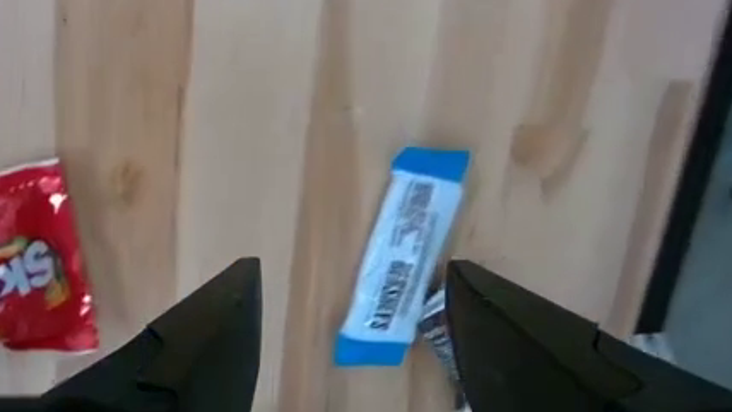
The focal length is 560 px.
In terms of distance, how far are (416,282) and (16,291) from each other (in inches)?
5.70

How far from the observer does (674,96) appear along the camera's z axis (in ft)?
0.86

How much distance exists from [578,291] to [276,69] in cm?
18.2

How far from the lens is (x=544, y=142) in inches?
9.59

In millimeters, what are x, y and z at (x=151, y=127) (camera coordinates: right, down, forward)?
(-73, -27, 182)

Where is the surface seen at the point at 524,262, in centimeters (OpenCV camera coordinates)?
(7.1, 2.5, 26.1)

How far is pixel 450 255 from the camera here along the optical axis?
0.24 meters

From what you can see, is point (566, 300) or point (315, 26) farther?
point (566, 300)

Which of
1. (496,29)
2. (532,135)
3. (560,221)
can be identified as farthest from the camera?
(560,221)

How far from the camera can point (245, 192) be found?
201 mm

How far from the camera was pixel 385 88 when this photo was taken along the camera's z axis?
209 millimetres

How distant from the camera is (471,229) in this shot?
244mm

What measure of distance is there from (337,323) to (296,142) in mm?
80

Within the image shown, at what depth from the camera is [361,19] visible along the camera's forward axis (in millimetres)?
197

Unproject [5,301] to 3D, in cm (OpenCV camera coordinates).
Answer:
(-11.4, 3.0, 16.4)

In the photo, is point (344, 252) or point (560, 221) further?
point (560, 221)

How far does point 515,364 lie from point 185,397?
0.05 m

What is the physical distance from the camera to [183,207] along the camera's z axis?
0.19m

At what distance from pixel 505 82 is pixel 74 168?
0.17 meters

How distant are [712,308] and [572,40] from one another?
0.19 m

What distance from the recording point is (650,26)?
245 mm

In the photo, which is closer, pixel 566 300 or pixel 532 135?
pixel 532 135

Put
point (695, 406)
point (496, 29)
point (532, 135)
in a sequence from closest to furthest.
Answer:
point (695, 406) < point (496, 29) < point (532, 135)
